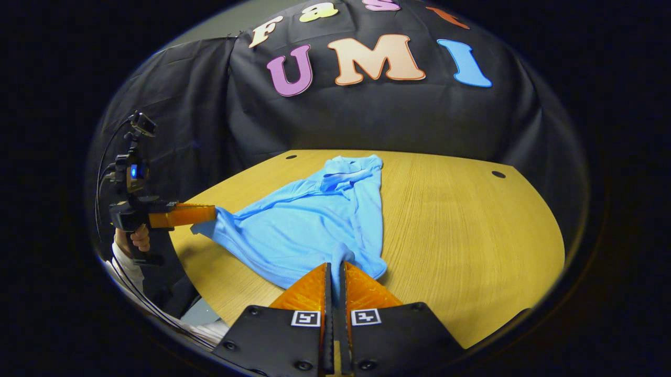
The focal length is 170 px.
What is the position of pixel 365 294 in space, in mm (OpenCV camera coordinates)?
(19, 73, 88)

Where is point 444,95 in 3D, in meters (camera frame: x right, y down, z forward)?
(0.406, -0.414, 0.425)

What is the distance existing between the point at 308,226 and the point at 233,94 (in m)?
1.096

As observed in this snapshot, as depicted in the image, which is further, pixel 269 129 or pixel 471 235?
pixel 269 129

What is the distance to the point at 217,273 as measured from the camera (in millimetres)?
203

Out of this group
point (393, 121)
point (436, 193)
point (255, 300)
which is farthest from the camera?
point (393, 121)

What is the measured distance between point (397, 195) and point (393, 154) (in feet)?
1.116

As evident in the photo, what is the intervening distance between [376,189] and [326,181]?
0.113 metres

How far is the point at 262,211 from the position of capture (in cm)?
36.0

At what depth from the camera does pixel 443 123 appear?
1.626 ft

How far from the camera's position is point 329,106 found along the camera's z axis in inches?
25.77

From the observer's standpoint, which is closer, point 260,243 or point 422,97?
point 260,243

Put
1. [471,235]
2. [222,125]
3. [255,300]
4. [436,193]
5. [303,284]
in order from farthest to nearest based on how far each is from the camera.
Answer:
[222,125]
[436,193]
[471,235]
[255,300]
[303,284]

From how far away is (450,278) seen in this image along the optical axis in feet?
0.504

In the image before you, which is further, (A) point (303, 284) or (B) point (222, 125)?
(B) point (222, 125)

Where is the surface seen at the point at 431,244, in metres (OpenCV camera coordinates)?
(0.145, 0.089, 0.216)

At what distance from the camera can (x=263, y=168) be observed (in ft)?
2.242

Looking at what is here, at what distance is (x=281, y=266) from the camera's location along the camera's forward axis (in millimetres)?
215

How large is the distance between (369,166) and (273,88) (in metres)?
0.717

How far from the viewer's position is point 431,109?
0.488 m

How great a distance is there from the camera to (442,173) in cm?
42.6

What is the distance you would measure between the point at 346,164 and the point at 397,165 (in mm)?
167

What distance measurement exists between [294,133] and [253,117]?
1.098 feet
